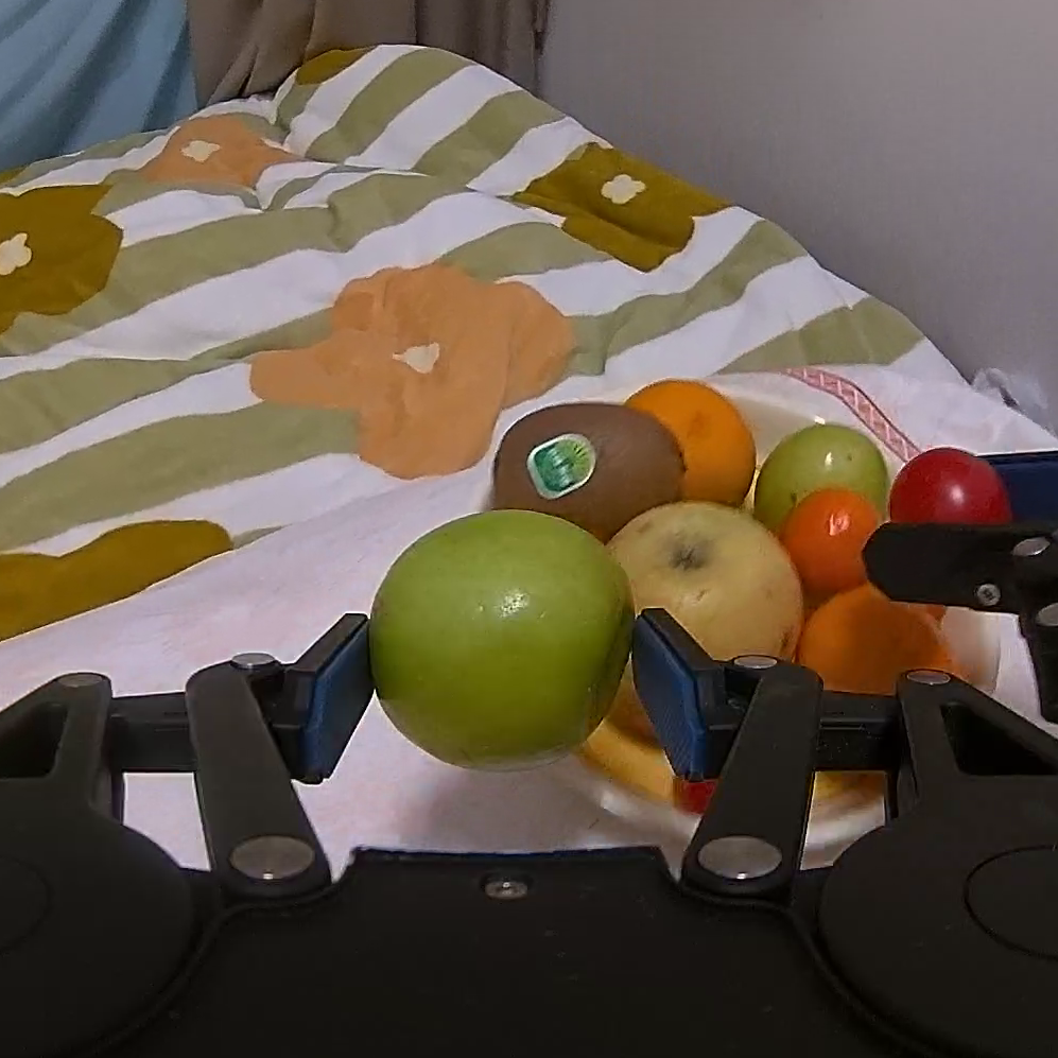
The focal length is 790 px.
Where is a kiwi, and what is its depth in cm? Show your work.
Pixel: (592, 467)
Endpoints: (502, 439), (680, 493)
Size in pixels = sqrt((680 - 502)^2 + (493 - 439)^2) = 186 px
Actual size ≈ 6.3 cm
Depth = focal length * actual size / size in pixels = 790 * 6.3 / 186 = 26.8 cm
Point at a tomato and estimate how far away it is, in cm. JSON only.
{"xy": [940, 486], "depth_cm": 16.2}
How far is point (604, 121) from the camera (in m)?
1.300
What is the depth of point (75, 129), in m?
1.152
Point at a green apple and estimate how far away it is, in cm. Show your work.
Pixel: (504, 616)
Endpoints: (369, 639), (629, 639)
Size in pixels = 629 - 369 = 260 px
Actual size ≈ 4.7 cm
Depth = focal length * actual size / size in pixels = 790 * 4.7 / 260 = 14.3 cm
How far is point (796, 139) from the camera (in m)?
0.992
